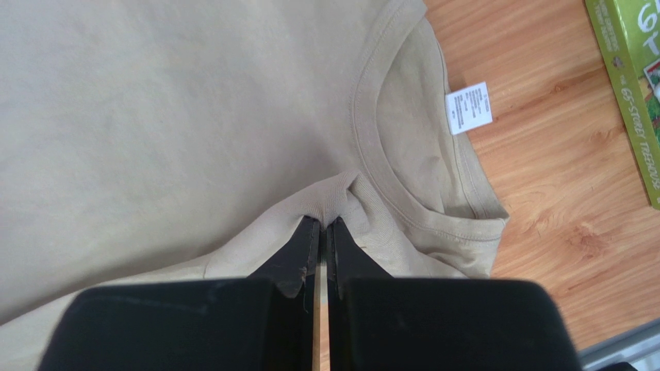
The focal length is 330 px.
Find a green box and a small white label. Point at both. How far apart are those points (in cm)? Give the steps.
Green box: at (627, 85), depth ≈ 25.6 cm
Small white label: at (469, 107), depth ≈ 25.3 cm
Gap in the image plane ≈ 12.5 cm
Depth gap = 25.6 − 25.3 = 0.3 cm
Straight-line distance = √(gap in the image plane² + depth gap²) = √(12.5² + 0.3²) = 12.5 cm
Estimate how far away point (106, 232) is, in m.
0.270
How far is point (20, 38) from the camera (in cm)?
23.4
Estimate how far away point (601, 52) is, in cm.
26.1
